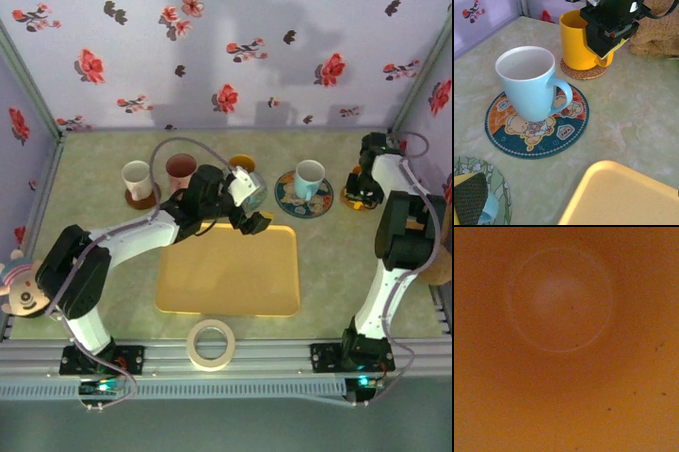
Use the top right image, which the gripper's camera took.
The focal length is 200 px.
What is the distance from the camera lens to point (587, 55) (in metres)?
0.374

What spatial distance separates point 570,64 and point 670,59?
242mm

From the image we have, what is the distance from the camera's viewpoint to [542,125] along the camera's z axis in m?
0.341

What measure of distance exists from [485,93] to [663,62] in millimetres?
395

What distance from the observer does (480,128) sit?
34.6 cm

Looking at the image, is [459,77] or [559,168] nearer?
[559,168]

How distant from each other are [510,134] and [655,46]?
1.189 feet

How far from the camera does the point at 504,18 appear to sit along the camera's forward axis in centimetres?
61.5

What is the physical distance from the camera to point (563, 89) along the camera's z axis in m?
0.267

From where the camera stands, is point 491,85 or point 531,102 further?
point 491,85

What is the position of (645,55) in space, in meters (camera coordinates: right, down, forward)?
(0.190, -0.138, 0.465)

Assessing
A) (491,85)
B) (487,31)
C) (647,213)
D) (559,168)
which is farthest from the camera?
(487,31)

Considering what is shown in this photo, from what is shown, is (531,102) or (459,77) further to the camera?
(459,77)

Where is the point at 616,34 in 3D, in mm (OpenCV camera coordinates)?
(71, -112, 279)

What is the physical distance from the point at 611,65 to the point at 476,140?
1.017 feet

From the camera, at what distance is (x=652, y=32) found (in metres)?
0.394

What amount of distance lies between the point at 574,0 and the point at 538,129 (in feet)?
0.732

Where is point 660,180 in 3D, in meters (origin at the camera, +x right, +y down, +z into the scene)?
(0.132, 0.096, 0.272)

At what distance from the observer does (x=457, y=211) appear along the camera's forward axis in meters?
0.082

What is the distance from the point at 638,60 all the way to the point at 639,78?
6.8 centimetres

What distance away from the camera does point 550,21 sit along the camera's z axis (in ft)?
2.182

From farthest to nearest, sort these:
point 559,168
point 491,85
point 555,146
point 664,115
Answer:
point 491,85 → point 664,115 → point 555,146 → point 559,168

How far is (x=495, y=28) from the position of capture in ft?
1.940
